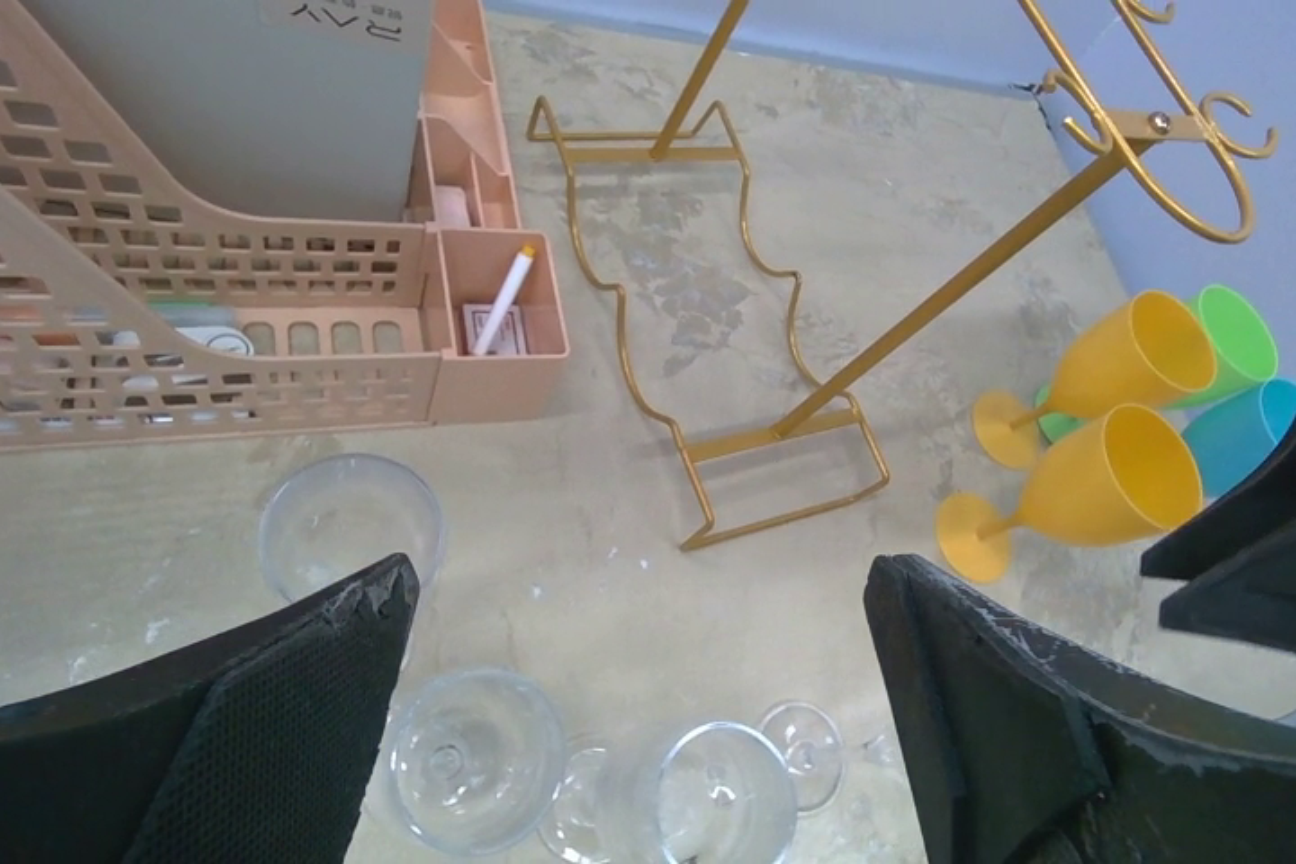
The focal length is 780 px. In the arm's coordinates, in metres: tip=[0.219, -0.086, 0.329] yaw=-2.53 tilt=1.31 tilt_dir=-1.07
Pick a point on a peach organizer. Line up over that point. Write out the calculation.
Peach organizer: at (69, 261)
Where the gripper would land: (512, 679)
Offset right in the picture: about -0.170 m
Offset up in the picture: about 0.132 m
Picture right, in the arm's axes = (cos(yaw), sin(yaw)) = (cos(-2.53), sin(-2.53)) = (-0.819, -0.574)
Picture up, in the arm's axes = (-sin(yaw), cos(yaw)) = (0.574, -0.819)
Move = offset right * picture right + offset up * picture up = -0.170 * (-0.819, -0.574) + 0.132 * (0.574, -0.819) = (0.215, -0.011) m
Goal = tip + move = (0.219, -0.086) + (0.215, -0.011) = (0.434, -0.097) m
Distance to move = sqrt(0.215^2 + (-0.011)^2) = 0.215 m
Lined up before the move (within 0.02 m)? 0.215 >= 0.02, so no
